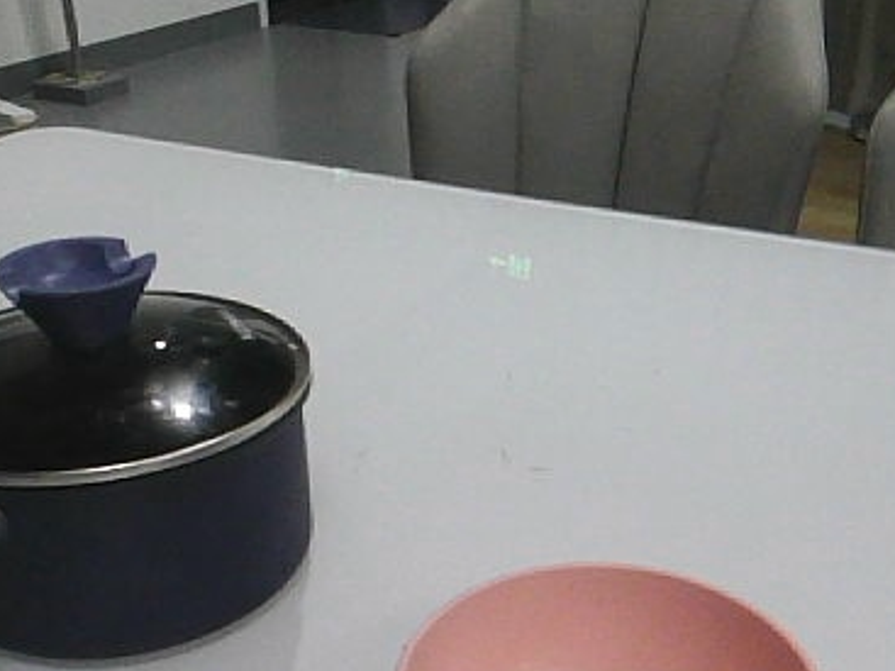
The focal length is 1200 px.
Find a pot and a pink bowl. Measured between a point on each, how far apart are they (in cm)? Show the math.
Pot: pixel (101, 467), depth ≈ 42.7 cm
Pink bowl: pixel (547, 657), depth ≈ 43.9 cm
Difference across the image ≈ 17.3 cm
Depth difference = 43.9 - 42.7 = 1.2 cm
Distance = √(difference across the image² + depth difference²) = √(17.3² + 1.2²) = 17.3 cm
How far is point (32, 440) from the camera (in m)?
0.44
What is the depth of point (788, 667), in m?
0.39
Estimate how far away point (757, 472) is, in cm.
60.2
